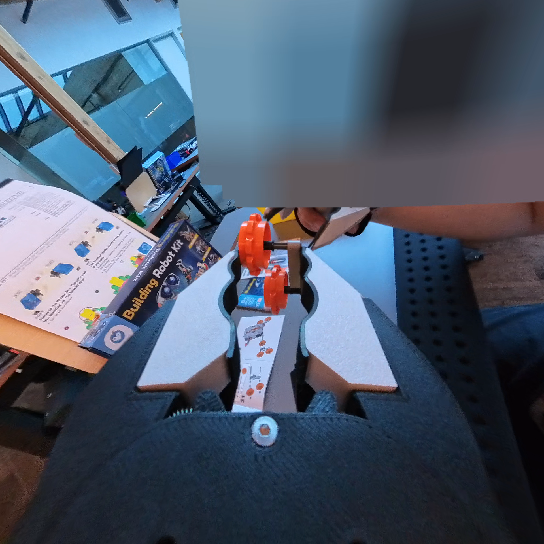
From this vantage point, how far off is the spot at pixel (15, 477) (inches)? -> around 70.4 in
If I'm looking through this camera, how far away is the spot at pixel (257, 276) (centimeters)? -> around 62.3 cm
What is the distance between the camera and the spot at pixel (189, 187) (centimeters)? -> around 226.6 cm
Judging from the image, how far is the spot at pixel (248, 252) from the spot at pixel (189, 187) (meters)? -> around 2.426 m
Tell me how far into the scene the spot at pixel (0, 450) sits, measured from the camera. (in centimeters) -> around 217.5 cm
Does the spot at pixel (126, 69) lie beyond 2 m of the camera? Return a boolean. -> true
